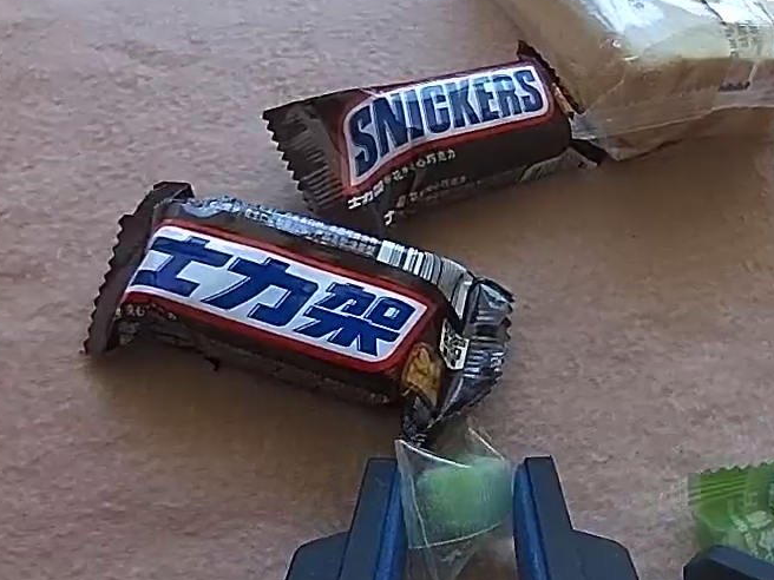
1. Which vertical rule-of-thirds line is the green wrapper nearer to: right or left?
right
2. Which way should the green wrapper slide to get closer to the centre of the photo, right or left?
left
